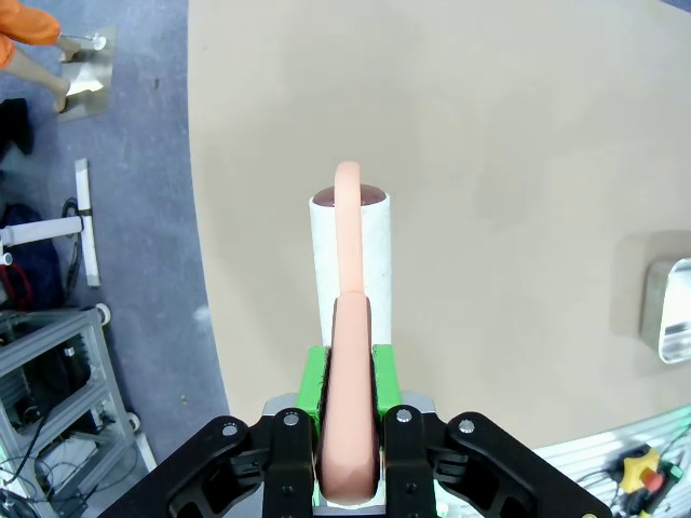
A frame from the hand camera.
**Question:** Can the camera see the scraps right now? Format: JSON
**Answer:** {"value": false}

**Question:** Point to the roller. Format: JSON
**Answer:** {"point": [348, 254]}

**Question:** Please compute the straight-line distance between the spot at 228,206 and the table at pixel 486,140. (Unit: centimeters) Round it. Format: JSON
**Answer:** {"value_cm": 28}

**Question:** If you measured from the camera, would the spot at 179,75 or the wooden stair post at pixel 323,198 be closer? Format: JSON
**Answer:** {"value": null}

